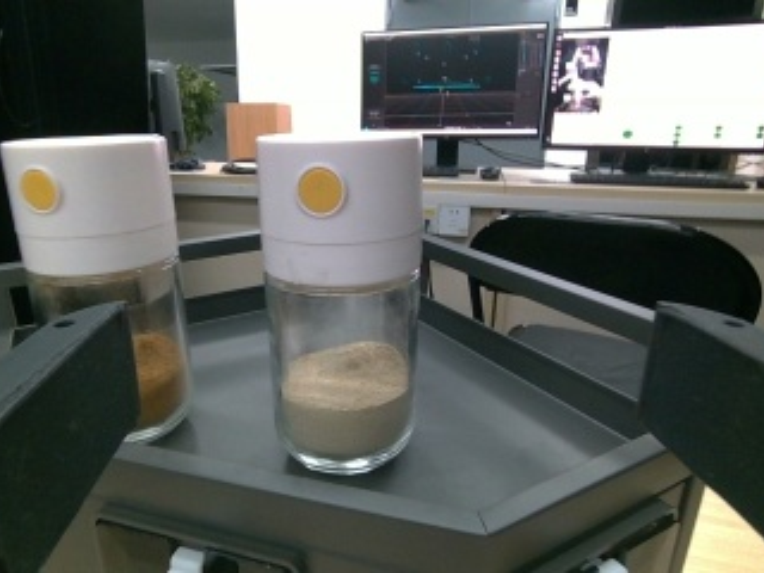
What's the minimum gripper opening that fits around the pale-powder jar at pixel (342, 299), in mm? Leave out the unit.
60
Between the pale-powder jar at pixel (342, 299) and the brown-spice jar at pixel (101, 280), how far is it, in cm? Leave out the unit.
9.8
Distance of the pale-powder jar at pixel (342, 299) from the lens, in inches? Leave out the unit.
7.6
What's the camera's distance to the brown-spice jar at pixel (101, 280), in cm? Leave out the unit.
20.7
